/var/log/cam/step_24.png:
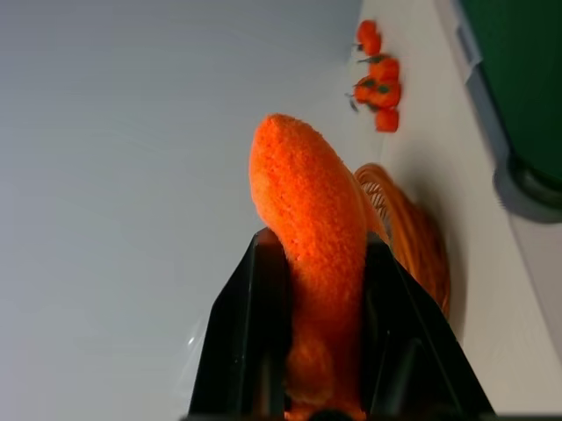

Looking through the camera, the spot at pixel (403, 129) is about 18.6 inches away.
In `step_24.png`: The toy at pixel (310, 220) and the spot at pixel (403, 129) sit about 17.6 inches from each other.
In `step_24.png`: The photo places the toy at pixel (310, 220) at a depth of 2.9 inches.
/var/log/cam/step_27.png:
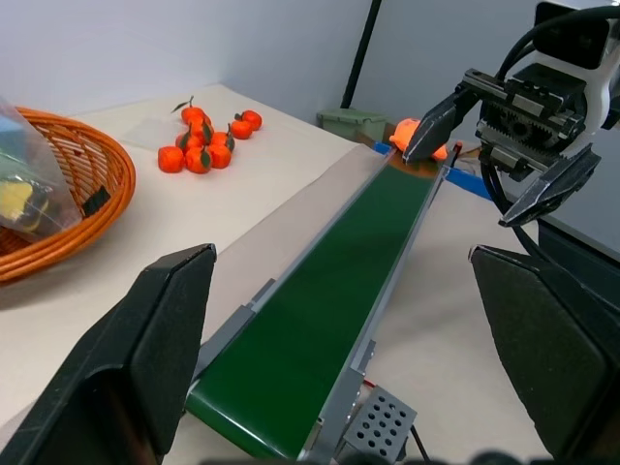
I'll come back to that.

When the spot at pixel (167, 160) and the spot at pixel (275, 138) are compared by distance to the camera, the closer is the spot at pixel (167, 160).
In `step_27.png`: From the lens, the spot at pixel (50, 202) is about 13.1 inches away.
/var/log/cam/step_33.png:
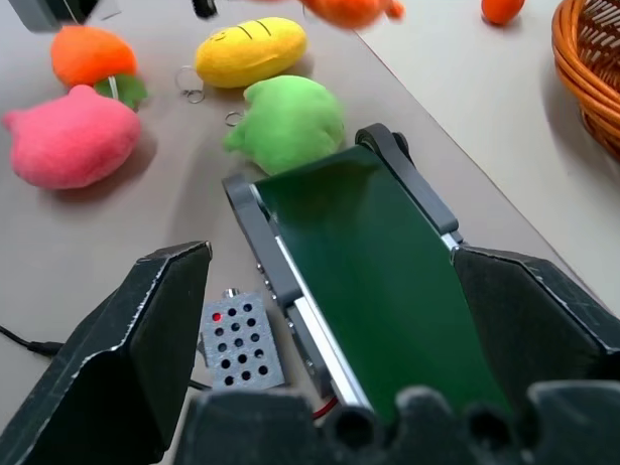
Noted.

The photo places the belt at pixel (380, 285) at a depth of 8.2 inches.
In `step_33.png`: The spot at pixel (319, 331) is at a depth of 7.8 inches.
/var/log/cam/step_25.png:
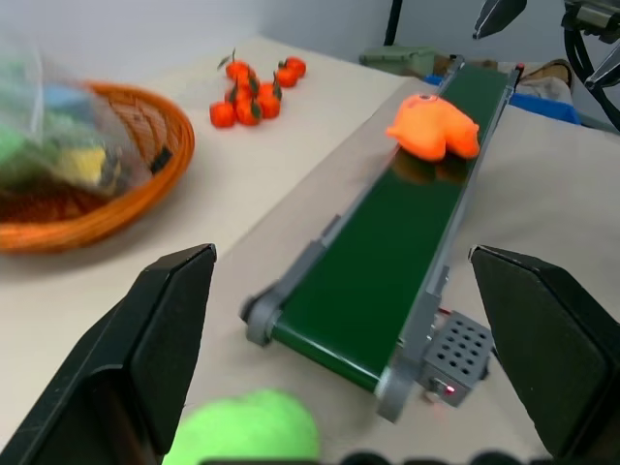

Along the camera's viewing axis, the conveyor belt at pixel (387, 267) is 11.4 inches out.
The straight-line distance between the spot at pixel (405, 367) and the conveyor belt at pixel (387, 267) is 3.3 inches.
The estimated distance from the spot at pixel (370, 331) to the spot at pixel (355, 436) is 3.0 inches.
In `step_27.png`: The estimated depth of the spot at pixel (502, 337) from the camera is 3.5 inches.
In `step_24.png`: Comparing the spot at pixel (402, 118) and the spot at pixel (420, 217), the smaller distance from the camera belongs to the spot at pixel (420, 217).
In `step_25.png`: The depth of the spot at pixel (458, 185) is 14.7 inches.
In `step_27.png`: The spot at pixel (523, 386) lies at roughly 3.1 inches from the camera.
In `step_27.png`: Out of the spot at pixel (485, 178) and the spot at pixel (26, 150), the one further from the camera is the spot at pixel (26, 150).
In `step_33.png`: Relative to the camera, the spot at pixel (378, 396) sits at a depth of 7.1 inches.
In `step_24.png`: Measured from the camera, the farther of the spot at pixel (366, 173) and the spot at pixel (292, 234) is the spot at pixel (366, 173).
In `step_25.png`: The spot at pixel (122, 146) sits 14.1 inches from the camera.
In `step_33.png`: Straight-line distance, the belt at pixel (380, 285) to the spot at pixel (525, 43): 14.7 inches.
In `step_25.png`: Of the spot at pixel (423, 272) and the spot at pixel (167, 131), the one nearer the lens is the spot at pixel (423, 272).
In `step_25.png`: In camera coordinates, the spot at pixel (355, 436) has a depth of 10.2 inches.
